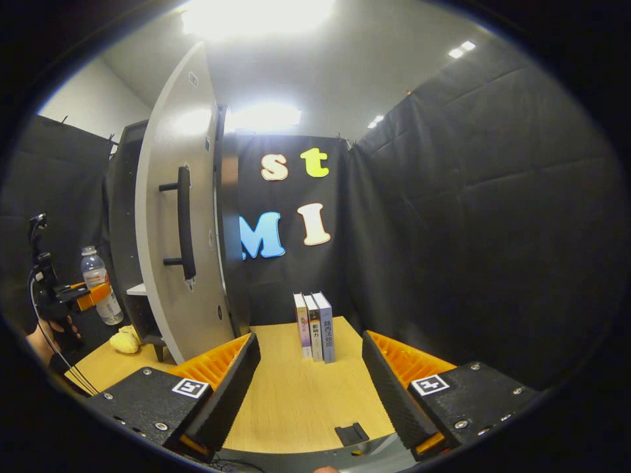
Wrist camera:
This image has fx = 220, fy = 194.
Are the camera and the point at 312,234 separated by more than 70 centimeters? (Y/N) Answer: Y
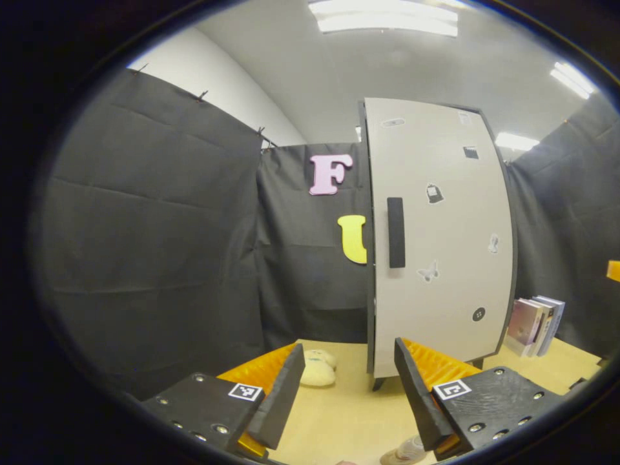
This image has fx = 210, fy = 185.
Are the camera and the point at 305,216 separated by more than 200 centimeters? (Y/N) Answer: N
